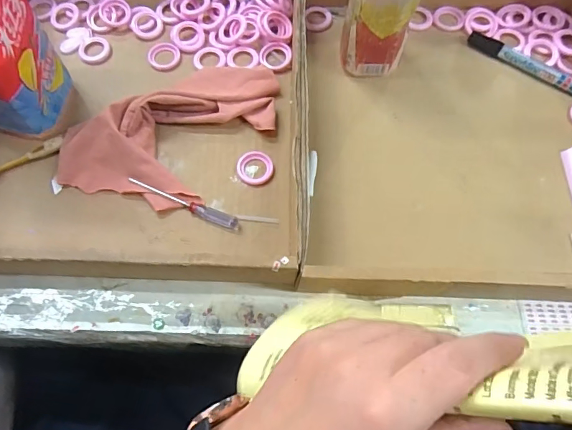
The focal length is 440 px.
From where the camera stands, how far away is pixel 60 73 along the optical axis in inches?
17.50

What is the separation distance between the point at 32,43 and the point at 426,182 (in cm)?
40.8

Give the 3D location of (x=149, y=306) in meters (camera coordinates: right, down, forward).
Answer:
(-0.130, 0.086, 0.401)

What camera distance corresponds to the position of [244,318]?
398 mm

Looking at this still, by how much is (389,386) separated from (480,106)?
0.410m

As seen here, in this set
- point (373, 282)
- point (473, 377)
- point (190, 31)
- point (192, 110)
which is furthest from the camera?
point (190, 31)

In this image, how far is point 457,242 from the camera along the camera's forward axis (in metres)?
0.434

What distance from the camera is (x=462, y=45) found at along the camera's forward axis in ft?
1.735

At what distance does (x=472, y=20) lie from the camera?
541 millimetres

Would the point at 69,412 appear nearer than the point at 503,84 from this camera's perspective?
Yes

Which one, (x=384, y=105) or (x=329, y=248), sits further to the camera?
(x=384, y=105)

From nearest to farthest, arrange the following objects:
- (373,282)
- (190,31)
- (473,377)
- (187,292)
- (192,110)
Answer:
1. (473,377)
2. (373,282)
3. (187,292)
4. (192,110)
5. (190,31)

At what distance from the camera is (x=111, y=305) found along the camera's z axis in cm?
39.7

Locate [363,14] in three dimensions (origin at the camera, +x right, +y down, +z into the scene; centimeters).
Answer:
(7.4, -19.5, 43.5)

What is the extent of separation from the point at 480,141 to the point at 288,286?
26.1cm

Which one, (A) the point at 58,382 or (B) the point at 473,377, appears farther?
(A) the point at 58,382

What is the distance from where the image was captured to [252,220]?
429 mm

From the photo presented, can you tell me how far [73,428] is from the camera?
1.369 ft

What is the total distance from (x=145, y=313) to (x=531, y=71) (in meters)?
0.492

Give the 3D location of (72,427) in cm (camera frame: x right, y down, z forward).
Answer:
(-21.5, 21.3, 41.8)

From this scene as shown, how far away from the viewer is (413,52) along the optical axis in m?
0.527

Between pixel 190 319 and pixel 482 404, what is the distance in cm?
27.5

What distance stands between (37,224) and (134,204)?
93mm
